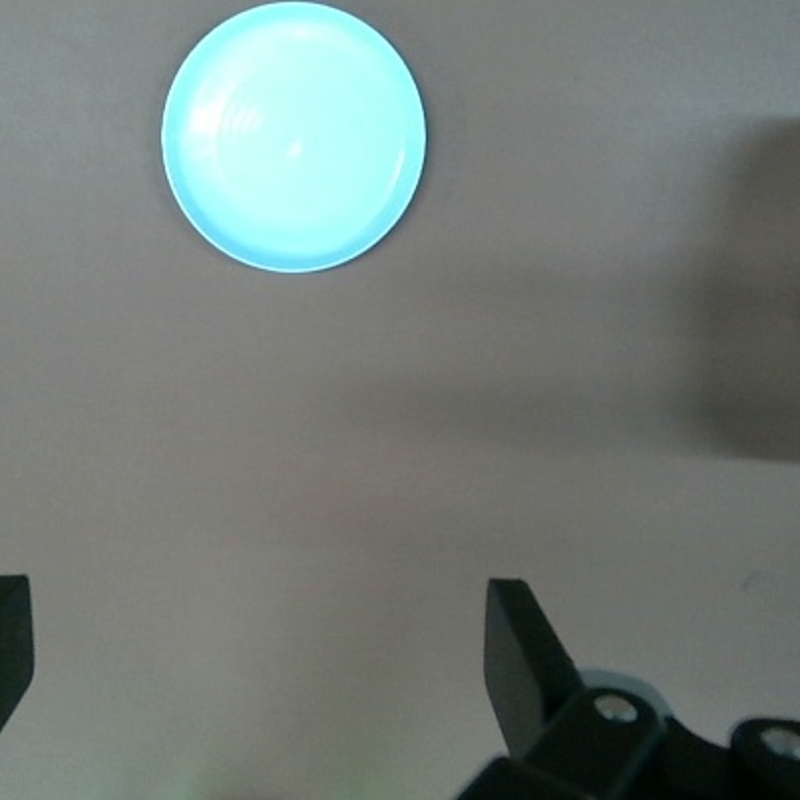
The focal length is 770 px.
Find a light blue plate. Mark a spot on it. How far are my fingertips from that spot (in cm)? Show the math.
Where the fingertips would meet: at (258, 622), depth ≈ 16.4 cm
Light blue plate: at (293, 114), depth ≈ 55.0 cm
Ahead = object depth − fingertip depth = 55.0 − 16.4 = 38.6 cm
Right of the fingertips ≈ 0.1 cm
Down from the fingertips ≈ -21.7 cm
Distance = √(ahead² + right² + down²) = √(38.6² + 0.1² + (-21.7)²) = 44.3 cm
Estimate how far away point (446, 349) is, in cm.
58.5
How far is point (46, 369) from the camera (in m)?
0.60
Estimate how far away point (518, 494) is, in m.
0.61
